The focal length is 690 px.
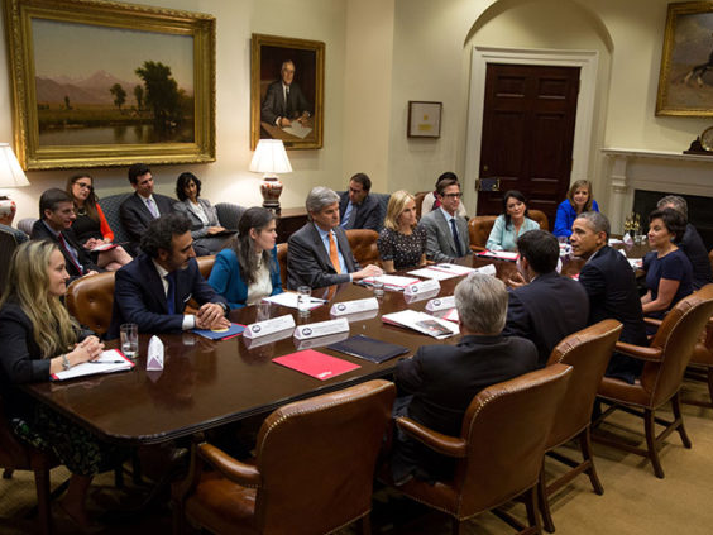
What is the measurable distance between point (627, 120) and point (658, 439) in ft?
18.3

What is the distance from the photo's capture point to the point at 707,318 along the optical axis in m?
3.66

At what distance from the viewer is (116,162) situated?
633 centimetres

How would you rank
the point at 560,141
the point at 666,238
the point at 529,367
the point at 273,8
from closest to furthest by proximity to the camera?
the point at 529,367 < the point at 666,238 < the point at 273,8 < the point at 560,141

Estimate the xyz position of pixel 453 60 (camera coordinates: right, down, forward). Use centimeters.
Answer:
(113, -242, 808)

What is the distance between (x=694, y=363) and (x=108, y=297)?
139 inches

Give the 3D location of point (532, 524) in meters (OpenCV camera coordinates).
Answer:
(0.74, 1.08, 2.92)

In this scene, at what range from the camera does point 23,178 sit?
5490 mm

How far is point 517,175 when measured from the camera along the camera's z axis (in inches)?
346

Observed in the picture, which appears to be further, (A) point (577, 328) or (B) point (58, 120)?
(B) point (58, 120)

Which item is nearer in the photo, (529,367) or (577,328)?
(529,367)

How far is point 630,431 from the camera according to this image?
4.28m

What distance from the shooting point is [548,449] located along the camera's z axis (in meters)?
3.05

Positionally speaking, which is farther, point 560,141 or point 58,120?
point 560,141

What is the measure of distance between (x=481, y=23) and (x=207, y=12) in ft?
11.2

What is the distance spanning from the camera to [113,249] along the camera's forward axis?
5.66 metres

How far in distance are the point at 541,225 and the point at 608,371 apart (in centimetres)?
307

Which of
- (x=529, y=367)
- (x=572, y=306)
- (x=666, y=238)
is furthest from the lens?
(x=666, y=238)

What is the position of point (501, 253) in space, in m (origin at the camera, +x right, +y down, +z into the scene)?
(1.12, -0.11, 5.38)

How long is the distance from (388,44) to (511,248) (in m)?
3.12

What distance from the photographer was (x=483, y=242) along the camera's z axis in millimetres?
6341

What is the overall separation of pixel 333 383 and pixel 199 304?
125 centimetres

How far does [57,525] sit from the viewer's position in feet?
10.1
